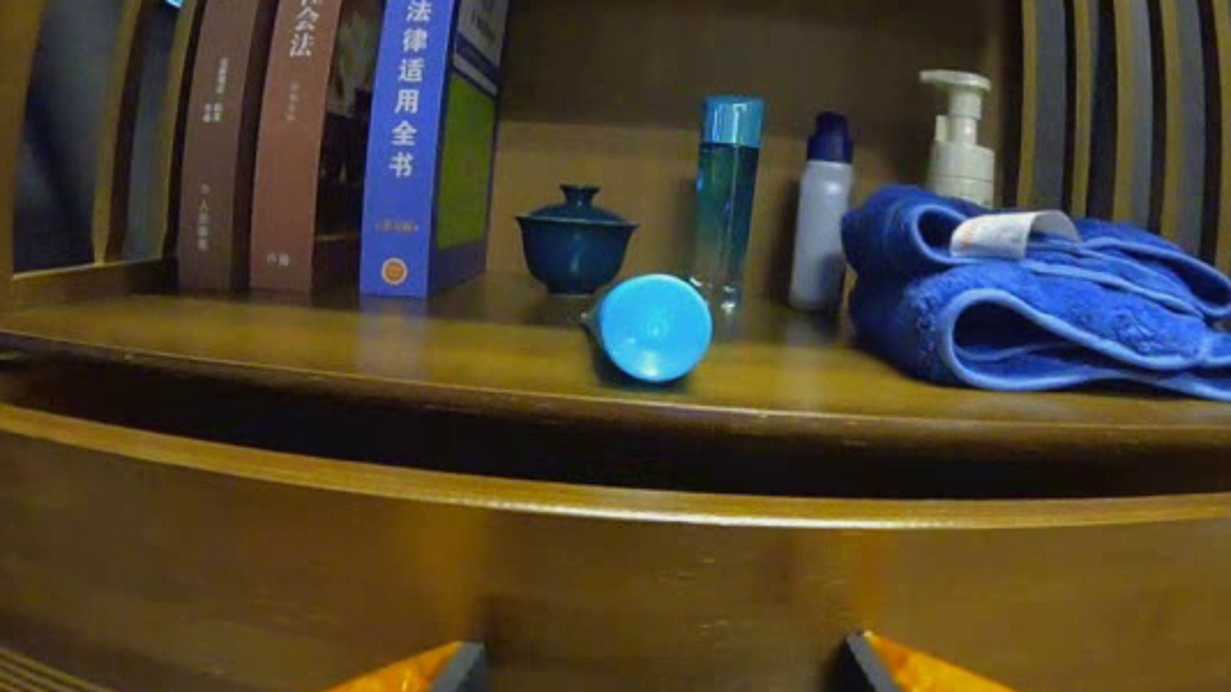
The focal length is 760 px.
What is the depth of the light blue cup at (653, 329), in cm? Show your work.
Physical size ≈ 3.2 cm
Opposite edges: (598, 347), (708, 313)
Size in the image = √((708 − 598)² + (347 − 313)²) = 115 px
Depth = focal length × physical size / size in the image = 760 × 3.2 / 115 = 21.1 cm
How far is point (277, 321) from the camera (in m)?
0.259
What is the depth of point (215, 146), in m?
0.315
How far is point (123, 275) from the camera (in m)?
0.285
